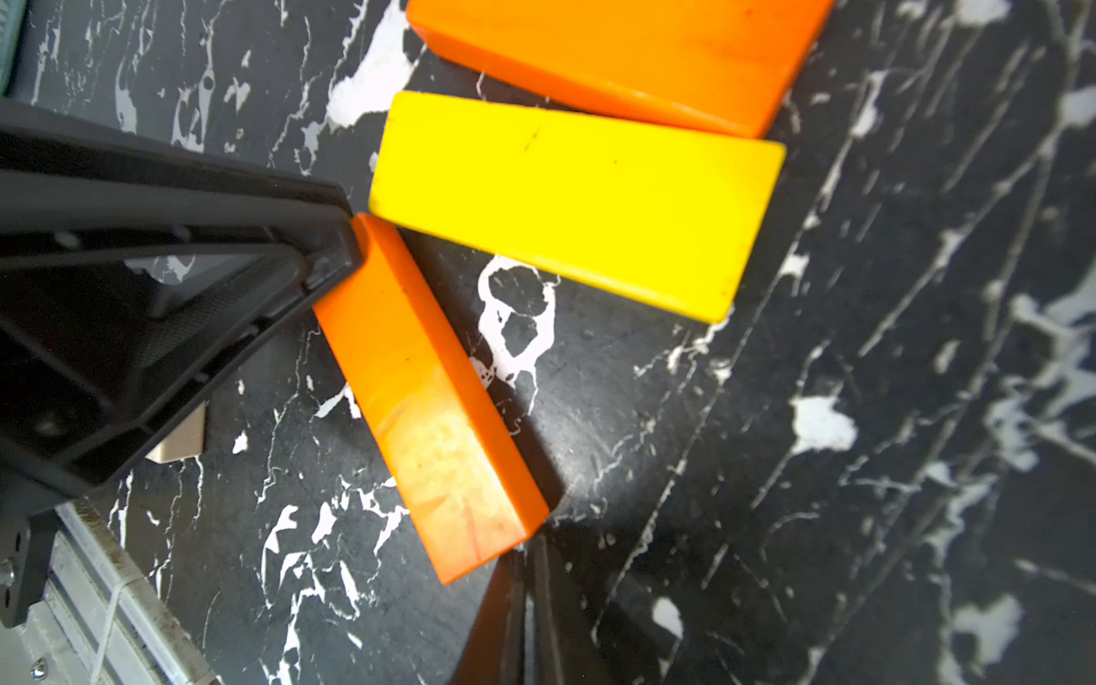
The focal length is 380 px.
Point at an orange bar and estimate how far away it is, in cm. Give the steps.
Position in the image: (474, 500)
Opposite edges: (352, 274), (499, 554)
Size in pixels = sqrt((499 - 352)**2 + (554 - 274)**2) = 316 px
Real size ~ 7.4 cm
Depth = focal length * real size / size in pixels = 380 * 7.4 / 316 = 8.9 cm
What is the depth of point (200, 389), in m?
0.092
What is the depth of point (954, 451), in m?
0.067
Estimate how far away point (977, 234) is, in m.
0.066
